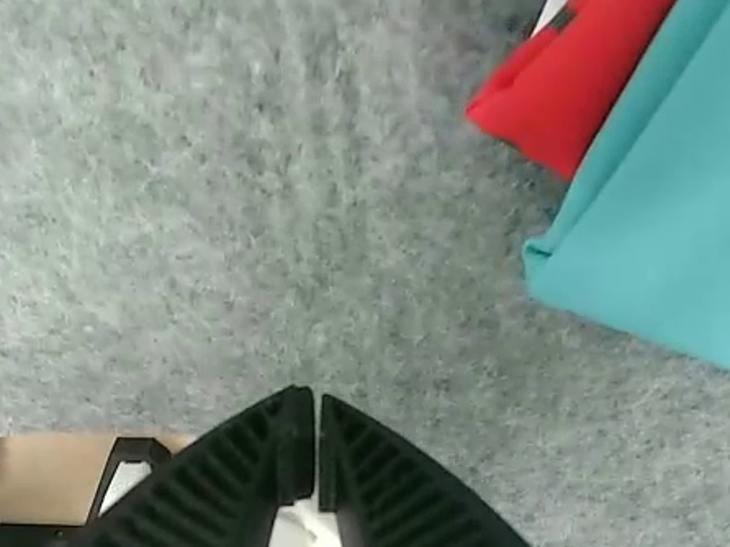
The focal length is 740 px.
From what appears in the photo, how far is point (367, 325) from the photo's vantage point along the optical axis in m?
0.19

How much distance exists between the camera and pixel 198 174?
6.87 inches

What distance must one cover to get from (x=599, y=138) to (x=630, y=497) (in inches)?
4.59

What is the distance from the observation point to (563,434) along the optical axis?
0.20 meters

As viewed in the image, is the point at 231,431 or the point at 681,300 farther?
the point at 681,300

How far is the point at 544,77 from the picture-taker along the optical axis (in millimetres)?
131

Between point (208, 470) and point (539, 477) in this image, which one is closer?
point (208, 470)

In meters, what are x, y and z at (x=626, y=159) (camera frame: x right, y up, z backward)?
(0.043, 0.019, -0.122)

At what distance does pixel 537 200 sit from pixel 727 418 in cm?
8.3

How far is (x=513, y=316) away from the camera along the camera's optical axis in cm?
18.3

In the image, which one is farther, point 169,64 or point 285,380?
point 285,380

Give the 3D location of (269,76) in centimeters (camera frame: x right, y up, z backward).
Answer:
(-2.1, 4.2, -16.0)

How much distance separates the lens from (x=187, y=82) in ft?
0.54

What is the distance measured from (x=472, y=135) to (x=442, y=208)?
1.9cm

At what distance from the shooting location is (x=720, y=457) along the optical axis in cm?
20.1

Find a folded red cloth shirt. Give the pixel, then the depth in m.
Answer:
(596, 45), 0.122 m

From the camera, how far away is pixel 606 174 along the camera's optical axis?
0.13 metres

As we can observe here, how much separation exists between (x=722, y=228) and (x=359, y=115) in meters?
0.08
